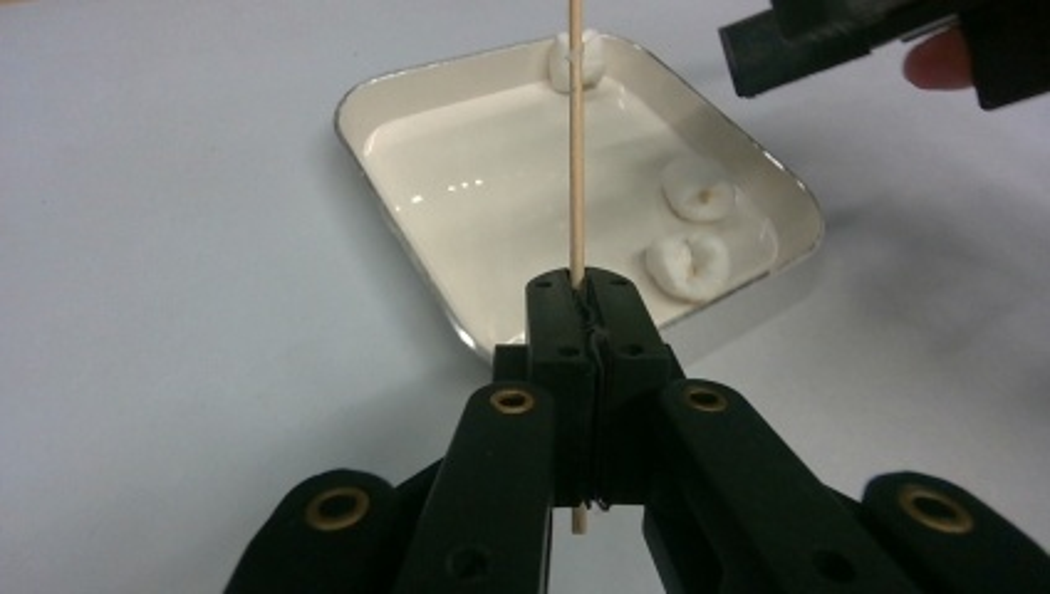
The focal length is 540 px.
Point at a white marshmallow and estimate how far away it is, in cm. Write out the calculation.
Position in the image: (687, 258)
Endpoints: (647, 267), (729, 267)
Size in pixels = 729 - 647 = 82 px
Physical size ≈ 2.8 cm
Distance = focal length × physical size / size in pixels = 540 × 2.8 / 82 = 18.4 cm
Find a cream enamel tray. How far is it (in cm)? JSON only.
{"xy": [454, 127], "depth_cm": 23.3}
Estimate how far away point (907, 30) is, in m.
0.149
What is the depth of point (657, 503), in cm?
7.5
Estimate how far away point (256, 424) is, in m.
0.152
